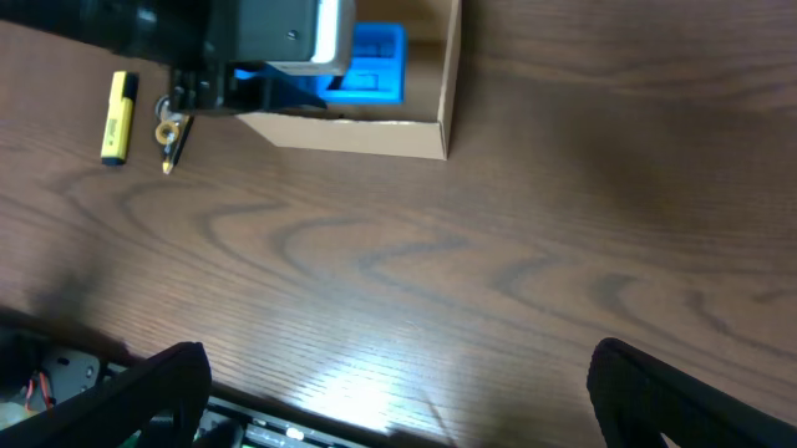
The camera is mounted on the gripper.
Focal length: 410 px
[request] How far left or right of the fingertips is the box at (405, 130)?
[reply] right 0.007 m
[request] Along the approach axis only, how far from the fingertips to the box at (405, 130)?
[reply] approximately 0.277 m
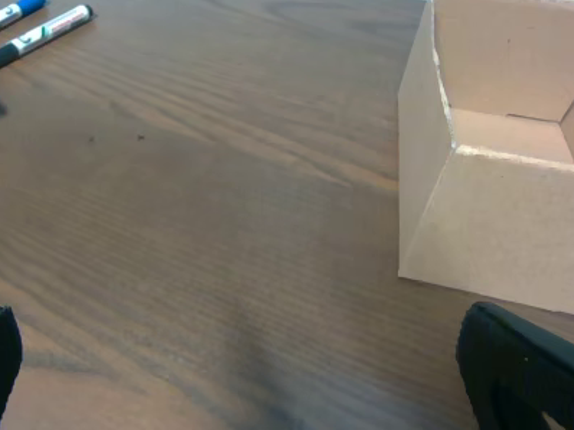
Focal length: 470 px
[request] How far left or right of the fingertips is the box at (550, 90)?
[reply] right 0.244 m
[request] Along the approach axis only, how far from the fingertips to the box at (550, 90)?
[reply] approximately 0.283 m
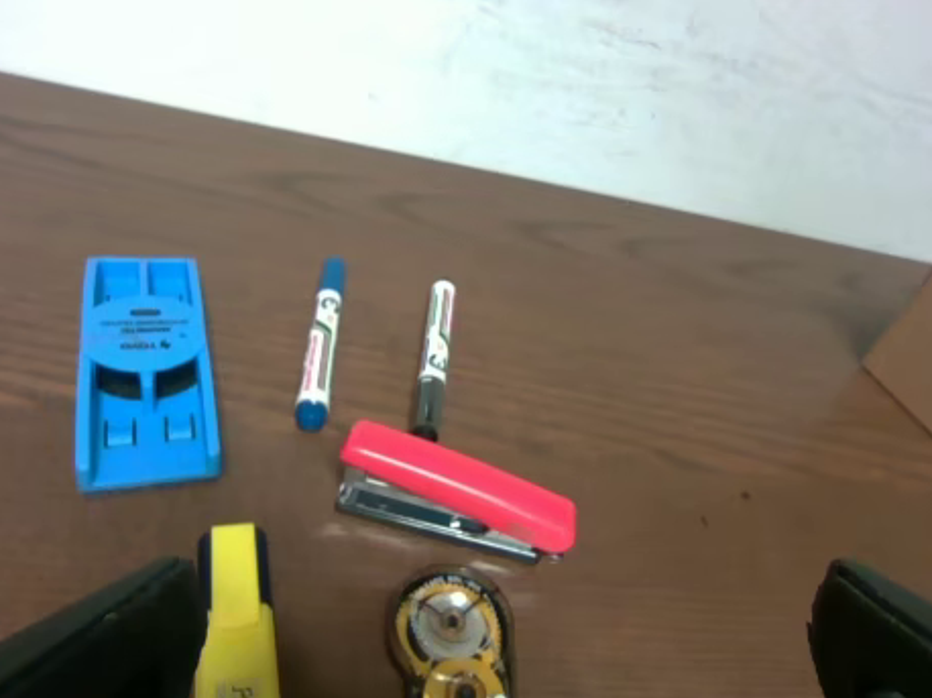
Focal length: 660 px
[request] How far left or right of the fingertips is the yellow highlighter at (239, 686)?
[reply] left 0.083 m
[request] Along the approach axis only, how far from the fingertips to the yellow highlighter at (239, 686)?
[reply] approximately 0.070 m
